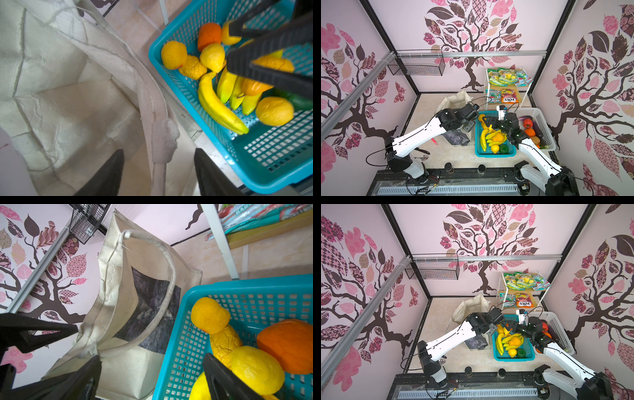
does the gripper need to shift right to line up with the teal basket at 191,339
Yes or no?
yes
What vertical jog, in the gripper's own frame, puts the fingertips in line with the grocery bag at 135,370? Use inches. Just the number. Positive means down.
+6
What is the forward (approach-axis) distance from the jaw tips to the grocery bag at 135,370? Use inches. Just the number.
3
